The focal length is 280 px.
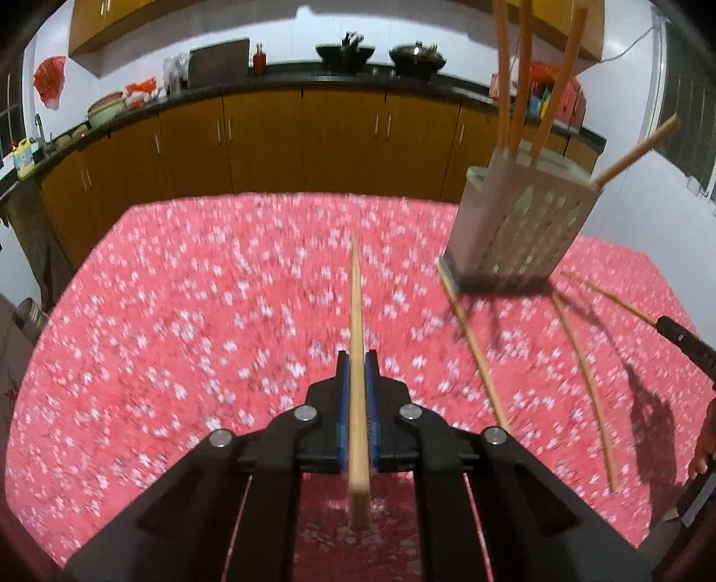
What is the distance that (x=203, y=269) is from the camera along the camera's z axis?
0.808 feet

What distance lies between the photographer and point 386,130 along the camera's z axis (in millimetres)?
1128

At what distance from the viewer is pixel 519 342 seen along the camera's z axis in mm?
215

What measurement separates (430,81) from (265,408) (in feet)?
5.745

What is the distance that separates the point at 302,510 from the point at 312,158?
1.343 metres

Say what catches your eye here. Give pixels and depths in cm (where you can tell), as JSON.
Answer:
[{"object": "beige perforated utensil holder", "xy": [519, 224], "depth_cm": 19.7}, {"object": "red flowered tablecloth", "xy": [179, 314], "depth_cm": 20.6}, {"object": "long wooden chopstick", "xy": [356, 314]}]

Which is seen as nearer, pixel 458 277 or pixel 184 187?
pixel 458 277

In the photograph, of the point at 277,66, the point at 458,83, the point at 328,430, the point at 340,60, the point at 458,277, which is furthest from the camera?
the point at 458,83

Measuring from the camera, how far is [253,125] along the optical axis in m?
1.034

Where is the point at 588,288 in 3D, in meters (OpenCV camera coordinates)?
(0.323, -0.005, 0.282)

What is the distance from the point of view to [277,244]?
0.279m

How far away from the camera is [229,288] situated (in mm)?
233

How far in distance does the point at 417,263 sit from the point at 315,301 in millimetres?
114

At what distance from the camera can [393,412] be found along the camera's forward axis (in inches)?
3.18

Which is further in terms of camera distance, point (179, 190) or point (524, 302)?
point (179, 190)

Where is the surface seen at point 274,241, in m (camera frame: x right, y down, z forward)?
(-0.088, -0.054, 0.282)

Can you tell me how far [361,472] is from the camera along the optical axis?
68 millimetres

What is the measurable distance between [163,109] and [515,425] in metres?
1.600
